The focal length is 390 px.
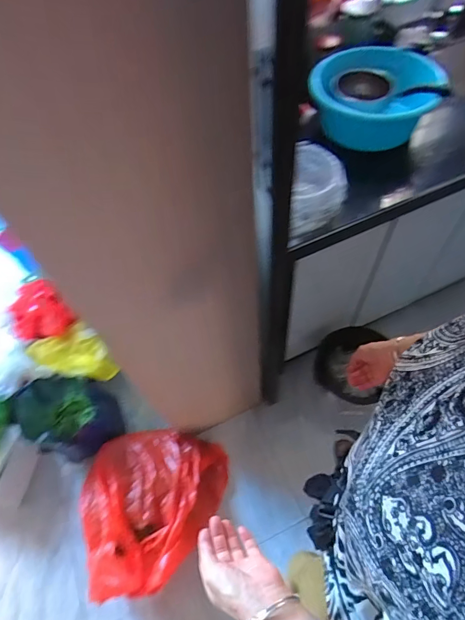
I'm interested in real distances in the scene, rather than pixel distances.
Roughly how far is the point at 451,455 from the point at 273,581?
27.3 centimetres

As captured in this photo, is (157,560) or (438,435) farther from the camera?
(157,560)

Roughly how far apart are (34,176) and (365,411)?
117.6 cm

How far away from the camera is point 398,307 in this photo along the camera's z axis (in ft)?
5.013

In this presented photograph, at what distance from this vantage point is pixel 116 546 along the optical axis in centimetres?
107.3

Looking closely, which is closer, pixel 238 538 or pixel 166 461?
pixel 238 538

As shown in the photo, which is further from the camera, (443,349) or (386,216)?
(386,216)

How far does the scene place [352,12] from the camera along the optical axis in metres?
1.047

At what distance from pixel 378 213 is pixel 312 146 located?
21.5 centimetres

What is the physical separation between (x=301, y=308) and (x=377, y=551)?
3.101 feet

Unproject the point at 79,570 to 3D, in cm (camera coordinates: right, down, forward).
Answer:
(-48.7, 83.2, 122.9)

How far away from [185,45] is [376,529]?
0.469 metres

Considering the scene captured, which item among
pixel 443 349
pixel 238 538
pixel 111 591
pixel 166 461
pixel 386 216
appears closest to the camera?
pixel 443 349

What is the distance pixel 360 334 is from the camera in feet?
4.487

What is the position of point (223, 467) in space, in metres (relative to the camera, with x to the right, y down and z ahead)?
(-0.031, 0.558, 1.361)

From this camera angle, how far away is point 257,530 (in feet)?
4.080

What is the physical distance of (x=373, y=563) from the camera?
0.858 feet

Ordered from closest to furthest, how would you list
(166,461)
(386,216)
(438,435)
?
(438,435), (386,216), (166,461)

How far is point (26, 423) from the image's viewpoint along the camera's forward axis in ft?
4.469

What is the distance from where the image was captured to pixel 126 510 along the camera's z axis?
1.129 meters

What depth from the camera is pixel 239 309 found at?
3.250 feet

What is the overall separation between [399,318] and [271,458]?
29.90 inches

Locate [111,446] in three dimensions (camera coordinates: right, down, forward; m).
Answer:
(-0.395, 0.445, 1.259)
